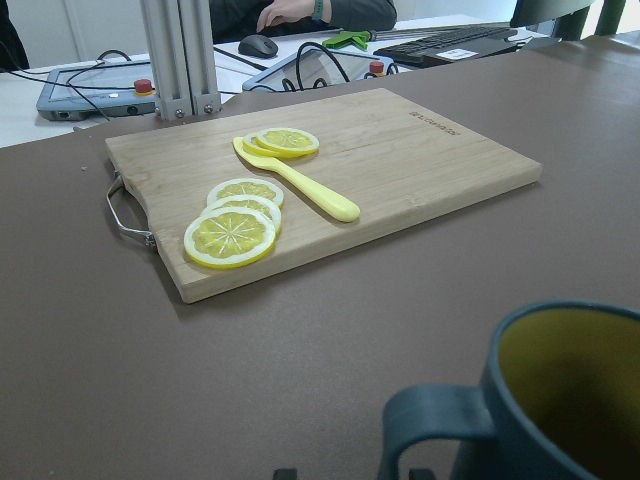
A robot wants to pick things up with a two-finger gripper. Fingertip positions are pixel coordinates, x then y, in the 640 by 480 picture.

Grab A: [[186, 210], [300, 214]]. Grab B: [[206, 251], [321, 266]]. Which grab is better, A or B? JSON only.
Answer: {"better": "A", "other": "finger_hits_object"}

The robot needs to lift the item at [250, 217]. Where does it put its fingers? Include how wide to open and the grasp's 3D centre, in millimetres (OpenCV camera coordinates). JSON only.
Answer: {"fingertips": [[178, 227], [295, 238]], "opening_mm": 81, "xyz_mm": [-57, -7, 313]}

